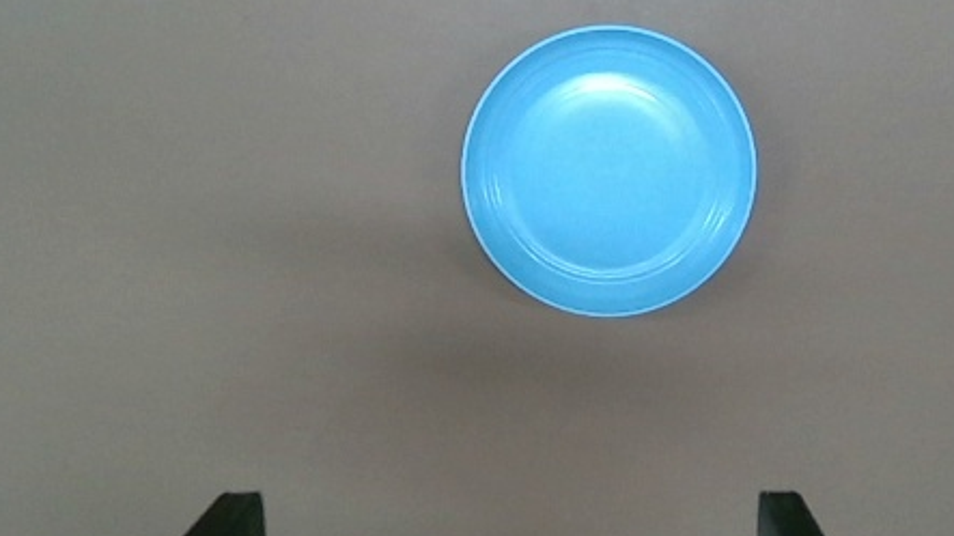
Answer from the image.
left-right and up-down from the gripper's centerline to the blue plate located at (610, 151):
right: 40 millimetres; up: 55 millimetres
